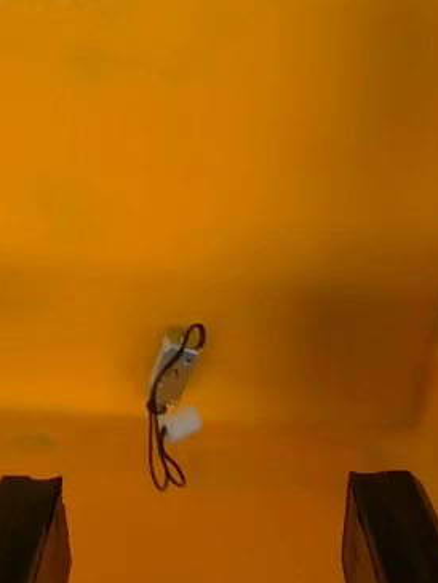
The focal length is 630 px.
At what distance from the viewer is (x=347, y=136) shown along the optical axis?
17.0 centimetres

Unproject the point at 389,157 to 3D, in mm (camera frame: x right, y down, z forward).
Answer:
(48, -38, 173)

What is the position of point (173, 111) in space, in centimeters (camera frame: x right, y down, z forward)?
(-1.2, -4.8, 16.4)

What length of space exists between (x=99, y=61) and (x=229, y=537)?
137 mm

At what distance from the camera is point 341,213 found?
0.596 feet

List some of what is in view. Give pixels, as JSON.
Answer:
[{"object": "black cable", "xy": [154, 406]}]

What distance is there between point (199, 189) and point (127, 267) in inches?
1.30

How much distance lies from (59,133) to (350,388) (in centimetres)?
12.5

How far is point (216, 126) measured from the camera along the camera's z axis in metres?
0.167

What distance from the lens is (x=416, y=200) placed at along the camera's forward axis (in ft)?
0.592

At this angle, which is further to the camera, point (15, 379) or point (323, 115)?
point (15, 379)

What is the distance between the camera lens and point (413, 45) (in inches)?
6.18

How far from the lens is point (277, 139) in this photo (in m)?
0.169

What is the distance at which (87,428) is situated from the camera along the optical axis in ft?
0.705

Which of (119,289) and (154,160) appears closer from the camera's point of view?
(154,160)

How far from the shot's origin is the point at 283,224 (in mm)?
183

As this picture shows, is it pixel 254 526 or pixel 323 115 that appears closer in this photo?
pixel 323 115

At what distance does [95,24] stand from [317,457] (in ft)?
0.501
